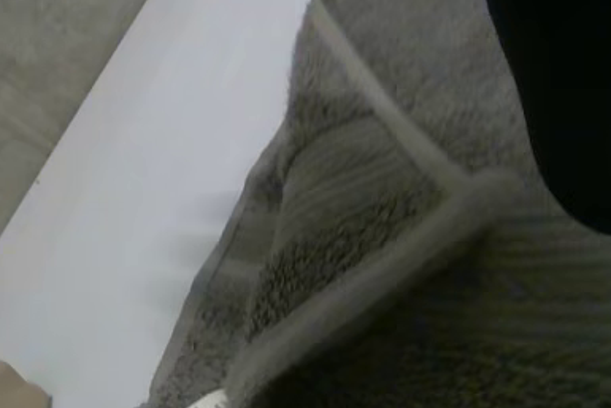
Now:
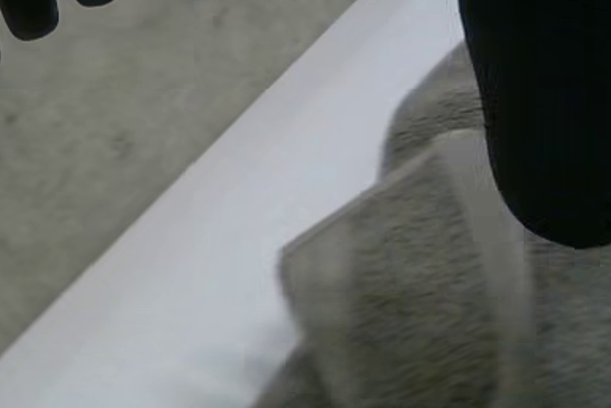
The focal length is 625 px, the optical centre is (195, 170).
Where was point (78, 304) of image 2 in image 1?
[105, 98]
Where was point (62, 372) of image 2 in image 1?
[118, 139]
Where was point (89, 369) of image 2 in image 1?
[146, 121]
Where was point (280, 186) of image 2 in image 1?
out of view
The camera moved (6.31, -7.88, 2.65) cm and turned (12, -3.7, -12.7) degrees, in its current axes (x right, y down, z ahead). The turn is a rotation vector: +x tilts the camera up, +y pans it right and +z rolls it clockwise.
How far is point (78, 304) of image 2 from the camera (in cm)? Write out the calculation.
In image 1: (105, 98)
Lens distortion: small
Without the rotation = (105, 98) rotated by (-12, 3.7, 12.7) degrees = (149, 215)
Parallax in y = 215 − 304 = -89 px
Pixels from centre = 215 − 170 = 45 px
Depth = (focal length × move down − pixels from centre × move ahead) / parallax = (625 × (-7.88) − 45 × 2.65) / (-89) = (-4925 − 119.25) / (-89) = -5044.25 / (-89) = 56.7 cm
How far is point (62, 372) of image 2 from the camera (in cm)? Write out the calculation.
In image 1: (118, 139)
Lens distortion: small
Without the rotation = (118, 139) rotated by (-12, 3.7, 12.7) degrees = (152, 258)
Parallax in y = 258 − 372 = -114 px
Pixels from centre = 258 − 170 = 88 px
Depth = (focal length × move down − pixels from centre × move ahead) / parallax = (625 × (-7.88) − 88 × 2.65) / (-114) = (-4925 − 233.2) / (-114) = -5158.2 / (-114) = 45.2 cm
